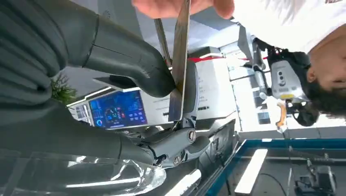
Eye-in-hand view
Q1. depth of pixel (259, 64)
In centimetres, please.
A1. 179.1 centimetres.

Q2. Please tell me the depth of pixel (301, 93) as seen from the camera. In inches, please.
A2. 58.2 inches.

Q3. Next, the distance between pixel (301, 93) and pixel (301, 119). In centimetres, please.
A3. 30.3 centimetres.

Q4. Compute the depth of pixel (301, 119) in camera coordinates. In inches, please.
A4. 64.0 inches.

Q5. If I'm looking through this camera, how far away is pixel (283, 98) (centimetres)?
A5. 160.0 centimetres.

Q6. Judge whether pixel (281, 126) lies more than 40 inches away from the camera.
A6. Yep.

